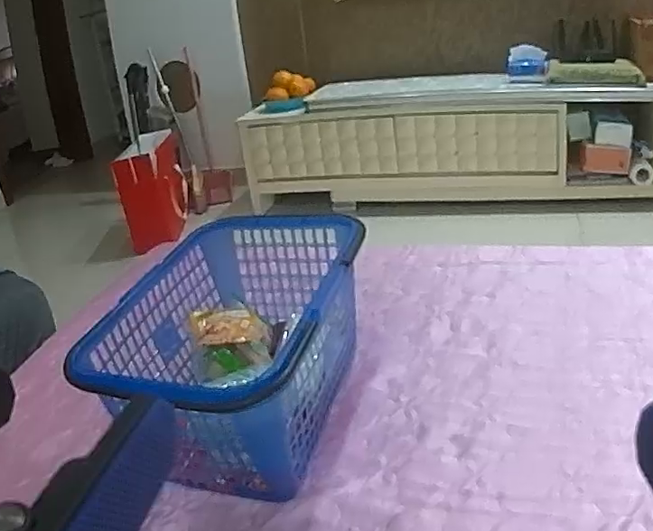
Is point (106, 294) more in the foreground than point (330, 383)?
No.
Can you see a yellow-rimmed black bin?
No.
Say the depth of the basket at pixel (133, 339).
Close to 436 mm.
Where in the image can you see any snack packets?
(223, 336)
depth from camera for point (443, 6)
About 1834 mm from the camera.
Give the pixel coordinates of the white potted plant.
I don't see a white potted plant.
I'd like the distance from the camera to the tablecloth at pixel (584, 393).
About 419 mm.
